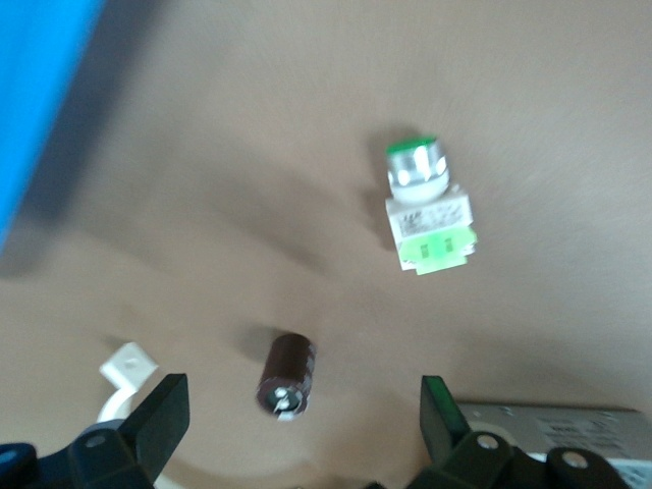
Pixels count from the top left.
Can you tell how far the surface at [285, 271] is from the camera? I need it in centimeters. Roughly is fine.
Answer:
23 centimetres
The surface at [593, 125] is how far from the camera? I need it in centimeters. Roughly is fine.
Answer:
19 centimetres
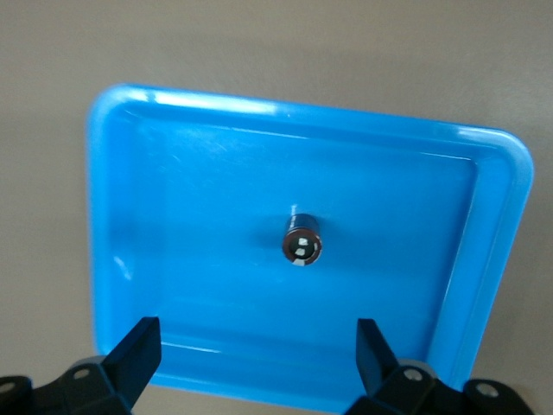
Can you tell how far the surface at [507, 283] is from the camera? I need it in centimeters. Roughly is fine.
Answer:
29 centimetres
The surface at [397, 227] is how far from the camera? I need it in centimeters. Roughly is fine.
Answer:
29 centimetres
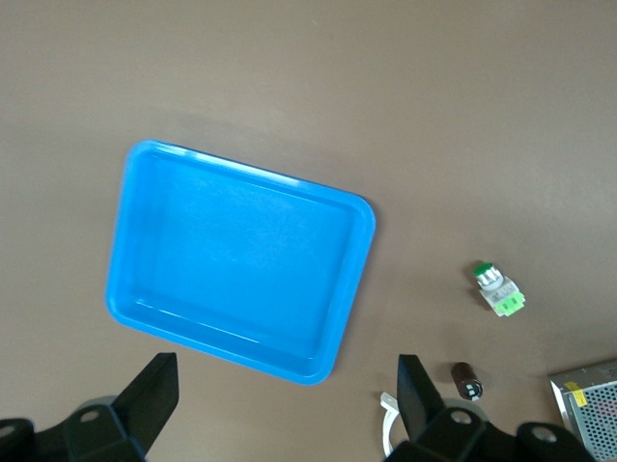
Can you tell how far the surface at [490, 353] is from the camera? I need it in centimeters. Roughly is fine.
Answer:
49 centimetres
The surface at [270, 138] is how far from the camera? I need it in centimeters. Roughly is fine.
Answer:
49 centimetres
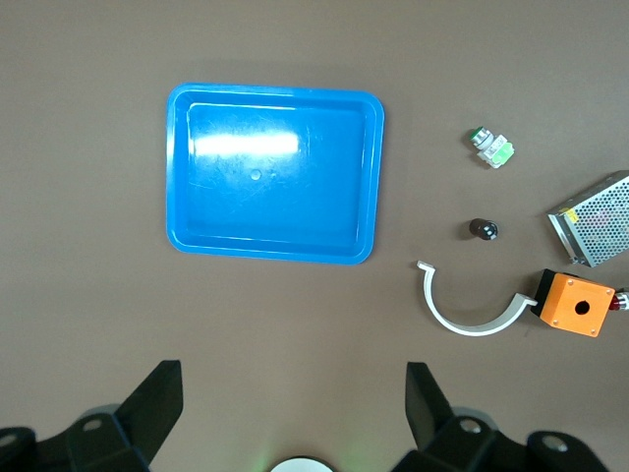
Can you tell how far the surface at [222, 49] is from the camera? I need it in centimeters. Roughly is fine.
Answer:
59 centimetres
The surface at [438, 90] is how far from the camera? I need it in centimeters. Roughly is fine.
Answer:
58 centimetres
